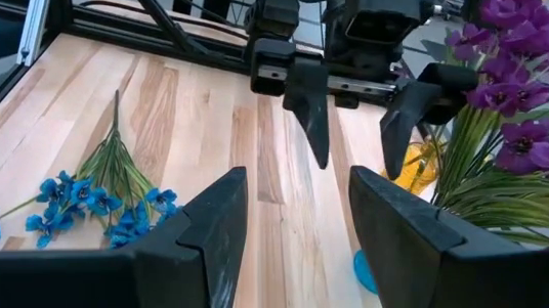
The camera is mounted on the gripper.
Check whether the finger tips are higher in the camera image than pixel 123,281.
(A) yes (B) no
A
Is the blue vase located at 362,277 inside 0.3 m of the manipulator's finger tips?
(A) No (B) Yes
A
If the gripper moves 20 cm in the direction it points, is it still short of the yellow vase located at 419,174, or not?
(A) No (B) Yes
B
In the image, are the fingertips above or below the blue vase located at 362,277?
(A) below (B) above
B
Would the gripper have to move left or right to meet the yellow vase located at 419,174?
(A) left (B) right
B
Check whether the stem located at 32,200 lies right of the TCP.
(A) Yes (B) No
B
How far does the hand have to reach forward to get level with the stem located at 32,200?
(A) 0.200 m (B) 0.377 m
A
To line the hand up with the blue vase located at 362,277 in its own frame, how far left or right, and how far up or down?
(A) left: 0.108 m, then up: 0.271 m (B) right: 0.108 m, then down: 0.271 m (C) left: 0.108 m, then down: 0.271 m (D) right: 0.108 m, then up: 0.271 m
B
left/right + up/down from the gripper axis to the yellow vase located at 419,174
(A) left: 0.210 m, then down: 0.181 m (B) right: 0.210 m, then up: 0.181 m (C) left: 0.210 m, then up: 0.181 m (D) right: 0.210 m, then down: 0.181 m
D
